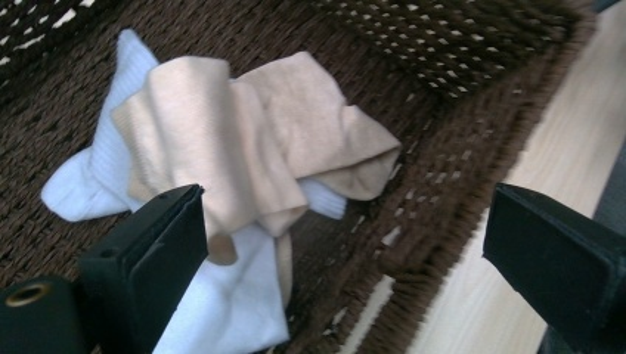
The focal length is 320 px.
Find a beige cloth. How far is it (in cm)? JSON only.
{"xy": [259, 130], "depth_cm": 18.6}
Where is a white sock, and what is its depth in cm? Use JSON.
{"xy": [83, 193], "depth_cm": 18.9}
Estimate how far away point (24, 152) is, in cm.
19.9
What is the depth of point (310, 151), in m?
0.209
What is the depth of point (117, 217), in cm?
20.1
